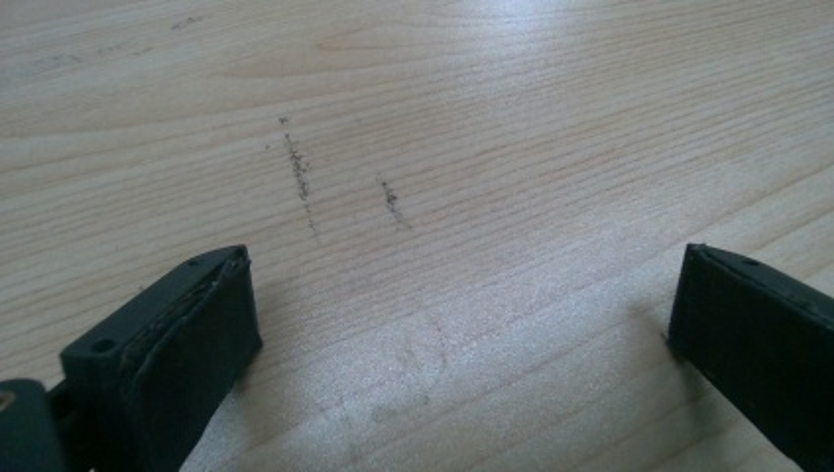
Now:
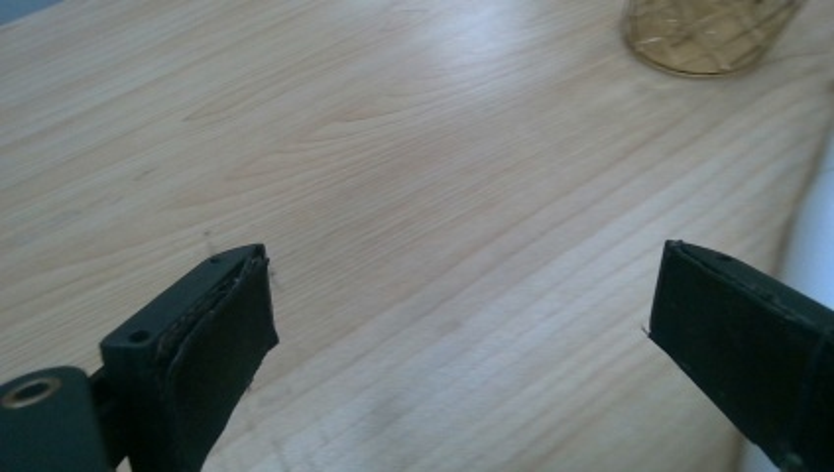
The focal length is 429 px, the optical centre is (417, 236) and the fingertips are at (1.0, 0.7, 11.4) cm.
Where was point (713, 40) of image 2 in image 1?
out of view
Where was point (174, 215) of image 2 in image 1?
[231, 86]
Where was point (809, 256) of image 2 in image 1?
out of view
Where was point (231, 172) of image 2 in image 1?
[323, 39]
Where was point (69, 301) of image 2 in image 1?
[50, 190]
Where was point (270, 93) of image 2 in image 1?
out of view
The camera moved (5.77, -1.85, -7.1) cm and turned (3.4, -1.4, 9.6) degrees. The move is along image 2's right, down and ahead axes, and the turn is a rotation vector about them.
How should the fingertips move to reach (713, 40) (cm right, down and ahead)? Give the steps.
Match in image 1: out of view, so can't triangulate
Depth by eye ≈ 19.2 cm
Right of the camera ≈ 13.4 cm
Down from the camera ≈ -8.9 cm
Offset = (right, down, depth) - fingertips = (13.4, -8.9, 19.2) - (1.0, 0.7, 11.4) = (12.4, -9.6, 7.8) cm
Would closing now pinch that exact spot? no
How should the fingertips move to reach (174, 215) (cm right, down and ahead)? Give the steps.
Match in image 1: (231, 86)
Lens distortion: small
Corrected for the turn = (231, 86) rotated by (-3.4, 1.4, -9.6) degrees = (227, 146)
Parallax in y = 146 - 215 = -69 px
Pixels from centre = 146 - 236 = -90 px
Depth = (focal length * move down - pixels from centre * move ahead) / parallax = (429 * (-1.85) - (-90) * (-7.1)) / (-69) = (-793.65 - 639) / (-69) = -1432.65 / (-69) = 20.8 cm
Right of the camera ≈ -12.0 cm
Down from the camera ≈ -1.0 cm
Offset = (right, down, depth) - fingertips = (-12.0, -1.0, 20.8) - (1.0, 0.7, 11.4) = (-13.0, -1.7, 9.4) cm
Would closing now pinch that exact spot? no
